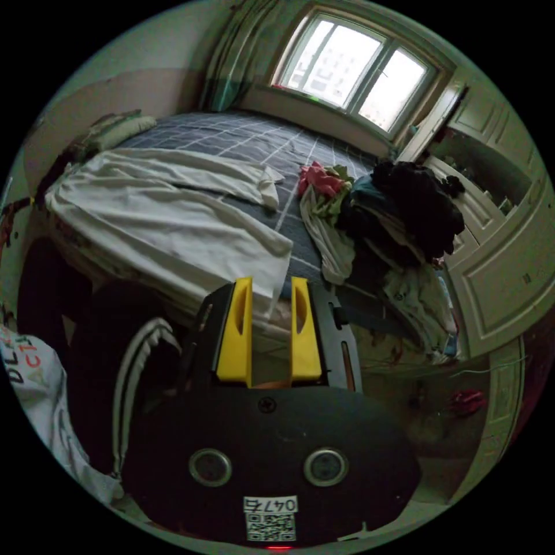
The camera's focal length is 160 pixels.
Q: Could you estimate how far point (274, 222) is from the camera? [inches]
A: 17.0
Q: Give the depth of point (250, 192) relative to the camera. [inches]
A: 17.9
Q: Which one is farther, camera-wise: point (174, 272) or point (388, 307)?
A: point (388, 307)
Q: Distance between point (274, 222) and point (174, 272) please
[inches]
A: 11.2
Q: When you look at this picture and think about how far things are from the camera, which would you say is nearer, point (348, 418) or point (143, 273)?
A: point (348, 418)
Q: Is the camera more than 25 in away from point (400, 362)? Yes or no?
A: no
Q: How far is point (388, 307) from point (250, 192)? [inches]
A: 21.4
